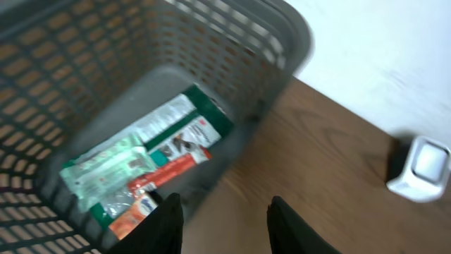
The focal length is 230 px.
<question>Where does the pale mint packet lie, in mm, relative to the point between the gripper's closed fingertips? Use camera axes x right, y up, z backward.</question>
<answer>(-217, -50, -282)</answer>
